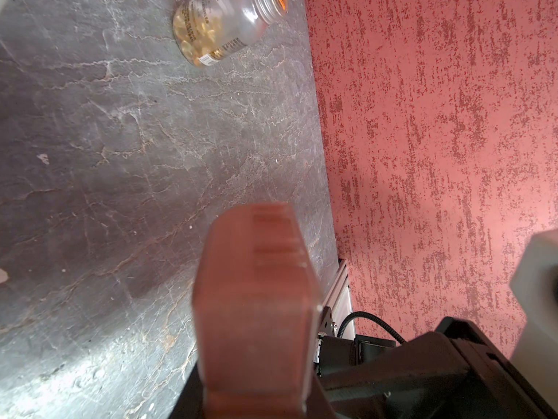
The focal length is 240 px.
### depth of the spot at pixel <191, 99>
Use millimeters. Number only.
228

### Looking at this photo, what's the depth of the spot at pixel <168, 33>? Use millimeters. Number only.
209

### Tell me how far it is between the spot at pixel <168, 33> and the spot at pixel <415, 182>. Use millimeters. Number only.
591

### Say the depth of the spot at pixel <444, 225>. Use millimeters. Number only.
614

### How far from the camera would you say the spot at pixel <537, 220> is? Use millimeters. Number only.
551

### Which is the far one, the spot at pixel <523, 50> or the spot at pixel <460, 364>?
spot at pixel <523, 50>

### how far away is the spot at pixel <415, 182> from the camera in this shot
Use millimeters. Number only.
621

